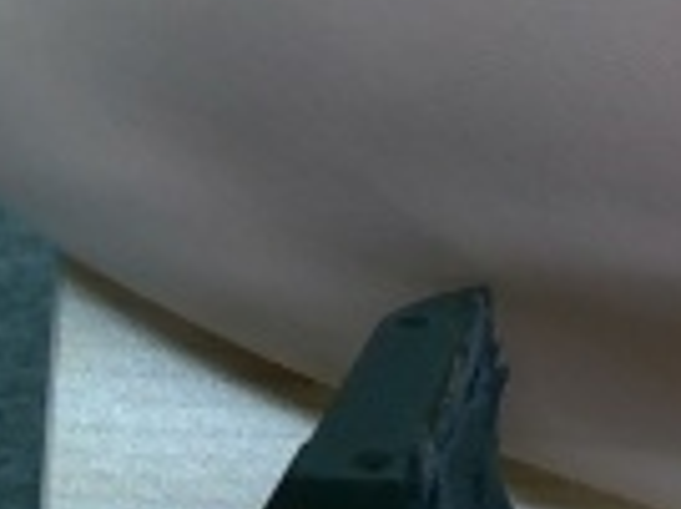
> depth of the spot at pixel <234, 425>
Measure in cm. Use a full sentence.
The distance from the camera to the spot at pixel <234, 425> is 13.5 centimeters.
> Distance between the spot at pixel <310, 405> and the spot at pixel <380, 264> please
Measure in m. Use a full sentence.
The real-world distance between the spot at pixel <310, 405> and the spot at pixel <380, 264> is approximately 0.032 meters.
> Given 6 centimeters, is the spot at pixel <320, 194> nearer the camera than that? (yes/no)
no
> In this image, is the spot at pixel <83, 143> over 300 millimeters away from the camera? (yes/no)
no
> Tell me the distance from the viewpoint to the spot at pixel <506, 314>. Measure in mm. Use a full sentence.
Looking through the camera, the spot at pixel <506, 314> is about 109 millimeters away.
